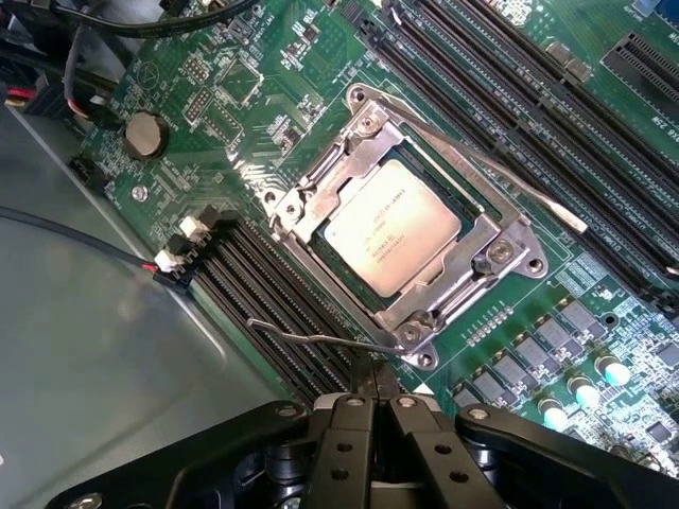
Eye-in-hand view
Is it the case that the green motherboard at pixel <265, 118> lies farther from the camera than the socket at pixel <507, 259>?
yep
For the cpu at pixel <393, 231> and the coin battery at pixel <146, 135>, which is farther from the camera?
coin battery
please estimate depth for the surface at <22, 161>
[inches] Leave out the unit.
7.4
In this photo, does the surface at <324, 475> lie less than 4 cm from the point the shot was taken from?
nope
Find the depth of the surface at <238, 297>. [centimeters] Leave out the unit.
19.1
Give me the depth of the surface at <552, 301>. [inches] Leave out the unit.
6.0
